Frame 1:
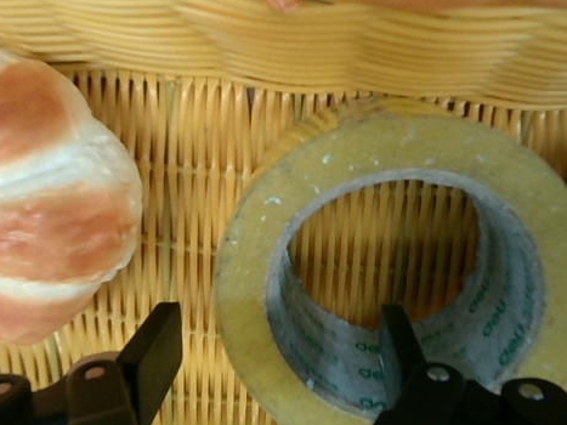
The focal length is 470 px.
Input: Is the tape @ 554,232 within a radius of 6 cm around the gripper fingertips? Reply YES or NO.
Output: NO
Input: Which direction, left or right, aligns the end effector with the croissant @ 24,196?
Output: left
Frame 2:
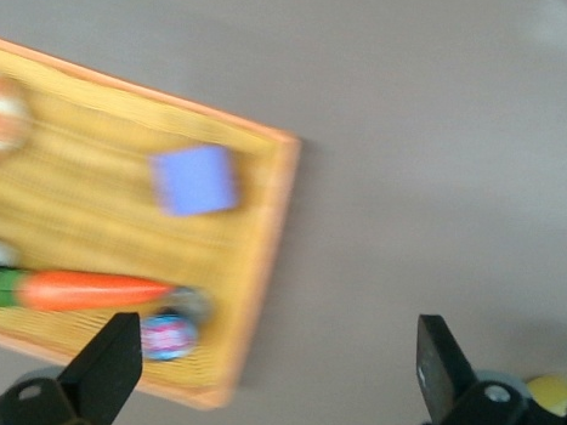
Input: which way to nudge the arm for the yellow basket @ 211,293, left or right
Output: left
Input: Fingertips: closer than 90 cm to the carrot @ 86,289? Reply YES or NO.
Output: YES
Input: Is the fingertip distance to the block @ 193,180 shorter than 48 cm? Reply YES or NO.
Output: YES
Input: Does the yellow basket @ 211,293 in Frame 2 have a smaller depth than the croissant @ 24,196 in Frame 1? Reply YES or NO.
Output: NO
